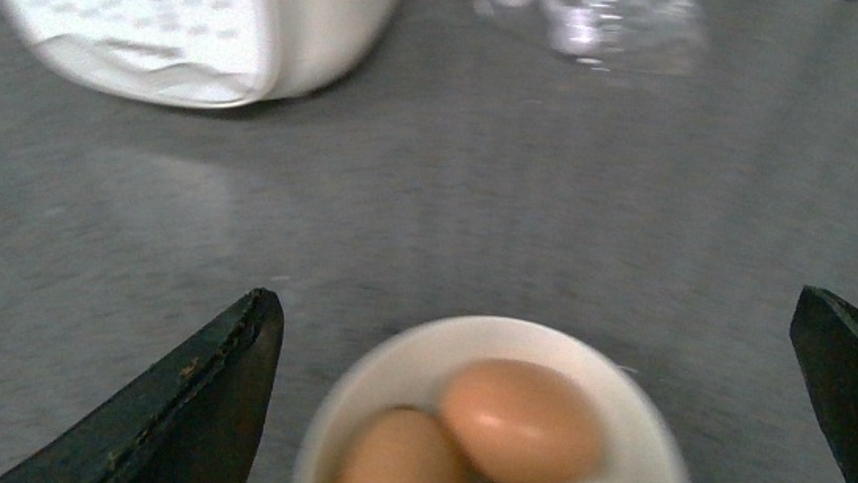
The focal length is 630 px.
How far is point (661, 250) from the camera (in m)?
0.32
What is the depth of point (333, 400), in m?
0.20
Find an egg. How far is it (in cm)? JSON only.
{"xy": [527, 426], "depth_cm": 20.8}
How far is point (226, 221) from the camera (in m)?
0.32
